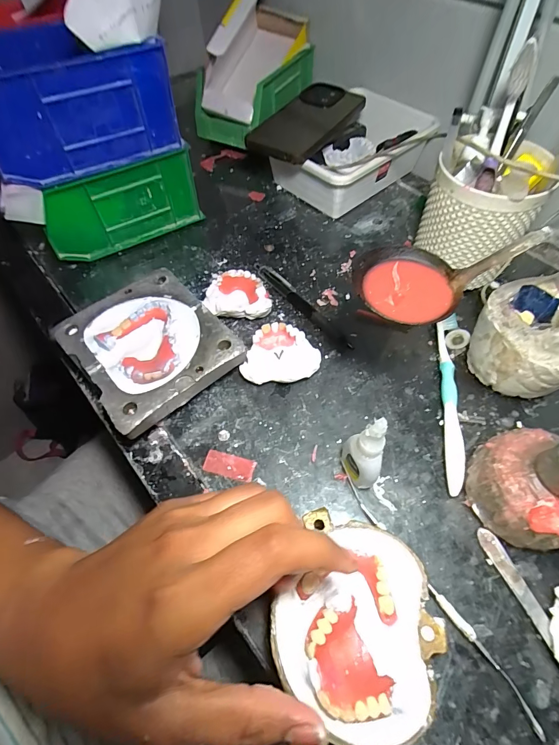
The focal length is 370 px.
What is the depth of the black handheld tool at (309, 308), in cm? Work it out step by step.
Edge pixels: (261, 267), (350, 349)
True size across the line of sight ≈ 12.2 cm
Size in pixels = √((350 - 261)² + (349 - 267)²) = 121 px
Distance = focal length · true size / size in pixels = 370 · 12.2 / 121 = 37.3 cm
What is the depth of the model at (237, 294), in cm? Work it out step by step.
Edge pixels: (202, 301), (271, 300)
True size across the line of sight ≈ 6.8 cm
Size in pixels = √((271 - 202)² + (301 - 300)²) = 69 px
Distance = focal length · true size / size in pixels = 370 · 6.8 / 69 = 36.5 cm
